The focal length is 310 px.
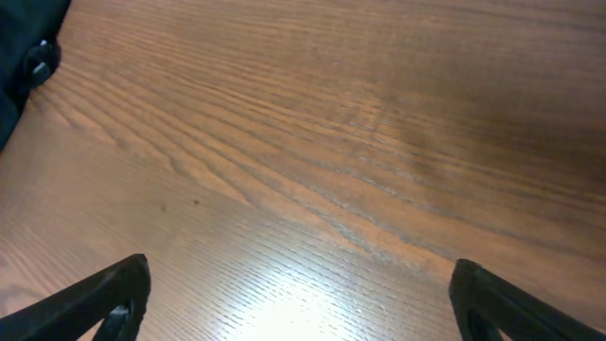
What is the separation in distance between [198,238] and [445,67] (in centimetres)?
24.7

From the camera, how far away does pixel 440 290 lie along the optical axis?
0.204m

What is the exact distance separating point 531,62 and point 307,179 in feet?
0.582

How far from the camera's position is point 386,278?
217 mm

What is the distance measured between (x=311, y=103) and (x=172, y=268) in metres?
0.194

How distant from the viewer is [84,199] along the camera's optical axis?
334 millimetres

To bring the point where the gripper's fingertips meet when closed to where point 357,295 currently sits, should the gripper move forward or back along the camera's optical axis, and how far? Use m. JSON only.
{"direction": "forward", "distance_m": 0.127}

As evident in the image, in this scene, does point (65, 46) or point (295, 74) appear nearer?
point (295, 74)

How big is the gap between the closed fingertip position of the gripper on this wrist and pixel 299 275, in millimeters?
152

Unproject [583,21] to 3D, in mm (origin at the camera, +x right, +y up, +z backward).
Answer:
(186, 97, -200)

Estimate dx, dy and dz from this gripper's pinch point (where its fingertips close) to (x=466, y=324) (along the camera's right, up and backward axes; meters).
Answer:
(0.047, -0.009, 0.008)

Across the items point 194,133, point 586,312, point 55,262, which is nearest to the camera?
point 586,312

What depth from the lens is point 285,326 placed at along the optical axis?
0.776 feet

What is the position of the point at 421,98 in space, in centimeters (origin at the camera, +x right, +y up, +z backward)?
(9.1, 5.3, -22.9)

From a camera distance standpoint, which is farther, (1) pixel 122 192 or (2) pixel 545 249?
(1) pixel 122 192

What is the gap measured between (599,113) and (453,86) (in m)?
0.086

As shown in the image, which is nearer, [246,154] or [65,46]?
[246,154]

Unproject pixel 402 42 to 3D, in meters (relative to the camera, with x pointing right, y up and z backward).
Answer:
(0.081, 0.100, -0.240)

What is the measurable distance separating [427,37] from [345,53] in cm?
6.4

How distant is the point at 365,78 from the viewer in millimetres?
246

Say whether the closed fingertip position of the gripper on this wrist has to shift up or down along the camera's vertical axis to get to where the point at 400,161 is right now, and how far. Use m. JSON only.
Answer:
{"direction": "up", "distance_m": 0.040}

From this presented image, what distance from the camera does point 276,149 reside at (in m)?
0.263

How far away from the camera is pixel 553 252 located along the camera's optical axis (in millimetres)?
187

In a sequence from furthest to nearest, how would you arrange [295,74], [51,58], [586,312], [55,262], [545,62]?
[51,58] > [55,262] > [295,74] > [545,62] > [586,312]

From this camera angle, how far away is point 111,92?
1.139 feet

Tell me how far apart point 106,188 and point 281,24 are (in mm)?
248

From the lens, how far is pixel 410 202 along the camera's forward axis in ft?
0.721
